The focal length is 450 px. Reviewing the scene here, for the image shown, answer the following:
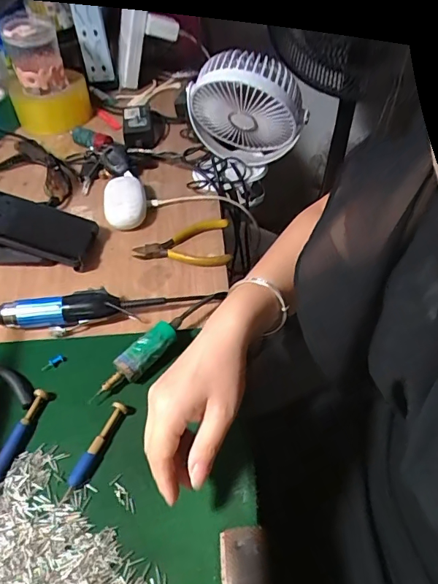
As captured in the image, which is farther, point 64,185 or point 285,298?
point 64,185

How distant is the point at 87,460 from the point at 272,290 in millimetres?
216

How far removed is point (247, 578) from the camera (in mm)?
333

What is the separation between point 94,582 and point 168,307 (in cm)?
26.5

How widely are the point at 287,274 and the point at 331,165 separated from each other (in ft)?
2.754

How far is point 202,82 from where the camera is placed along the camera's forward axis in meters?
0.583

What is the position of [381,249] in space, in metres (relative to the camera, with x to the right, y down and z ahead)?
(0.115, -0.030, 0.321)

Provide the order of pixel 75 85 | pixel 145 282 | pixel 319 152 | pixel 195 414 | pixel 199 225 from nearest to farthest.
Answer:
pixel 195 414 → pixel 145 282 → pixel 199 225 → pixel 75 85 → pixel 319 152

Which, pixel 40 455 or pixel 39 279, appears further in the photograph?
pixel 39 279

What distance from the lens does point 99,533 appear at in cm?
35.9

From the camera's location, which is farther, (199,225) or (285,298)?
(199,225)

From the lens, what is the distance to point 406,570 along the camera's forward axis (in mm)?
425

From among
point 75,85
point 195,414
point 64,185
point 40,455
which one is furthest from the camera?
point 75,85

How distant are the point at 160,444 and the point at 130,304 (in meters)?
0.210

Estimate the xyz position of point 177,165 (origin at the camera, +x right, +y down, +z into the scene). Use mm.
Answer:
(-68, -206, 734)

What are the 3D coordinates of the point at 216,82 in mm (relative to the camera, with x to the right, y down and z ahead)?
(-3, -262, 566)

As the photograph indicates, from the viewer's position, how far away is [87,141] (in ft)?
2.604

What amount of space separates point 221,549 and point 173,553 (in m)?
0.038

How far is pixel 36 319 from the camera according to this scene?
1.603 ft

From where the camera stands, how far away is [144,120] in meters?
0.779

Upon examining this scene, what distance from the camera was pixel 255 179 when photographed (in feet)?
2.216

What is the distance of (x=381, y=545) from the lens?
1.458ft

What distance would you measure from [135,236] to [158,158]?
0.658 ft
